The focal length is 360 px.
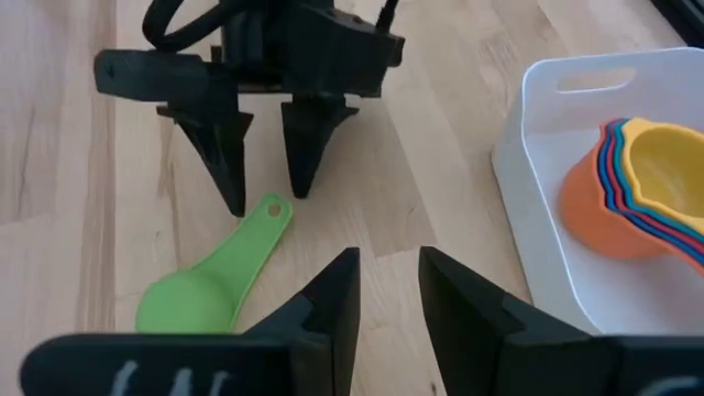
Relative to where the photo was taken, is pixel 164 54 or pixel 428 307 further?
pixel 164 54

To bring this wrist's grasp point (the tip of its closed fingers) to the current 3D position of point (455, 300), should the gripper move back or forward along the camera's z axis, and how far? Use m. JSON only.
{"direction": "back", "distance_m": 0.033}

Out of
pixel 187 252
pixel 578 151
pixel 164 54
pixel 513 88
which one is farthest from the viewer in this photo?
pixel 513 88

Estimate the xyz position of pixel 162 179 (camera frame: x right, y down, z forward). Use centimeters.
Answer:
(-15.3, -1.7, 28.4)

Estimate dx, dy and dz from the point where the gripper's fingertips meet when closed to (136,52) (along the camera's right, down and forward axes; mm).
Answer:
(-104, -83, 44)

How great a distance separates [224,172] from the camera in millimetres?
214

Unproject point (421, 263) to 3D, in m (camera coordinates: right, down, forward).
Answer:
(0.020, 0.018, 0.103)

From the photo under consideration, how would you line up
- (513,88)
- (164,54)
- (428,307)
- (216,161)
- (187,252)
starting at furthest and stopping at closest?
(513,88)
(187,252)
(216,161)
(164,54)
(428,307)

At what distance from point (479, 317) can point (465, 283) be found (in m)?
0.014

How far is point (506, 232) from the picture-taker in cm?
26.7

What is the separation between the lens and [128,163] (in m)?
0.290

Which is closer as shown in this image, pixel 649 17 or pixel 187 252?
pixel 187 252

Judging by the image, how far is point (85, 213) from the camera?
0.273m

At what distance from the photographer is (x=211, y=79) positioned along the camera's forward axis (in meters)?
0.184

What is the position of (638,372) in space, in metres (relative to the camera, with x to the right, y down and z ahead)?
(0.029, 0.017, 0.035)

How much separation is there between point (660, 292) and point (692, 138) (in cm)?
10.8

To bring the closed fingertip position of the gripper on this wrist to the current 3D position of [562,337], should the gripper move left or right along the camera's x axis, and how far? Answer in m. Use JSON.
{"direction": "right", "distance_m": 0.023}

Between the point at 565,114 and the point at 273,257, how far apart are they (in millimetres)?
249

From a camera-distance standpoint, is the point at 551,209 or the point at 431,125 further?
the point at 431,125

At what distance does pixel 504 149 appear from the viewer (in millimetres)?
260

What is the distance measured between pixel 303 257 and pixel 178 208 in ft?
0.347

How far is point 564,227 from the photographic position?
26.6 centimetres

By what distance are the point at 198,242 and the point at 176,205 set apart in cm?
3.7

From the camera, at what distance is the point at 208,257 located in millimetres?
257

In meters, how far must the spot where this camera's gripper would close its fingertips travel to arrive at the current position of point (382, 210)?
0.165

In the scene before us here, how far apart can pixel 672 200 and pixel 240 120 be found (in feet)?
0.886

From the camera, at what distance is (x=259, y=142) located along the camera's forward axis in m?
0.297
